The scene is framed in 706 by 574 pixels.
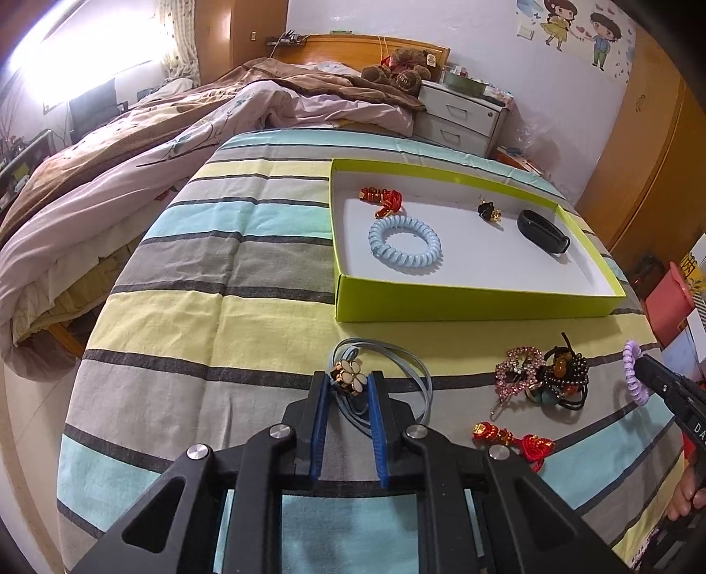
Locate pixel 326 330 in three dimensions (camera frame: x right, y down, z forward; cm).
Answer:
(-1.3, 1.1, 14.5)

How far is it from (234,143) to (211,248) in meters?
0.243

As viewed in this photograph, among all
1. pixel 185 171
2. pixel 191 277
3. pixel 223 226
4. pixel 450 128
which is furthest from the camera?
pixel 450 128

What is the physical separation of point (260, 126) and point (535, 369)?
2.618 feet

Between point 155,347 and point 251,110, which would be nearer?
point 155,347

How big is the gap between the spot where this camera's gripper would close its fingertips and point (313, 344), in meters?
0.026

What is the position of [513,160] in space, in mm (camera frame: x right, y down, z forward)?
(878, -795, 1099)

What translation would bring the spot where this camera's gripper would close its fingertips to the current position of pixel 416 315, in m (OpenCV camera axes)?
(0.037, -0.031, 0.018)

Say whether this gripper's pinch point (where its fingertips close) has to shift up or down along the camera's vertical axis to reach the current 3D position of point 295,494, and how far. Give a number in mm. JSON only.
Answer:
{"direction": "down", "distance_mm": 44}

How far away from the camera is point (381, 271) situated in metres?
0.174

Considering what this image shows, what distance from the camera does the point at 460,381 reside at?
5.36 inches

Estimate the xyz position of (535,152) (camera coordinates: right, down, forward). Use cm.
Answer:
(107.9, -91.2, 110.5)

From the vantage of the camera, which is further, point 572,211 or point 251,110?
point 251,110

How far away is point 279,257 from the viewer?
172 millimetres

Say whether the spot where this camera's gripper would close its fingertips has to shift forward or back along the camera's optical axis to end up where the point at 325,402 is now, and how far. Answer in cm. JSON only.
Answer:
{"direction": "back", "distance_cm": 3.4}

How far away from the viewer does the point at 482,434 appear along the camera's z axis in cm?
11.2

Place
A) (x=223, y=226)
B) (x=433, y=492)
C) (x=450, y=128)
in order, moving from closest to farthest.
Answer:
(x=433, y=492) → (x=223, y=226) → (x=450, y=128)

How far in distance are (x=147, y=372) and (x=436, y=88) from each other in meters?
1.400

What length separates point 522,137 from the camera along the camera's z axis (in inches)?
42.65

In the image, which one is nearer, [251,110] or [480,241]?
[480,241]

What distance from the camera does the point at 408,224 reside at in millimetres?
201

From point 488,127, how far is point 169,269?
4.324 feet

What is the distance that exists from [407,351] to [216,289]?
0.383 ft

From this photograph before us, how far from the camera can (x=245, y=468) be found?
0.058 meters

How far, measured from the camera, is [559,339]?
16.1 cm

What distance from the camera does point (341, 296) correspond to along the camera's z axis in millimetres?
133

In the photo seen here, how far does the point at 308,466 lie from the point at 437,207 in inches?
9.40
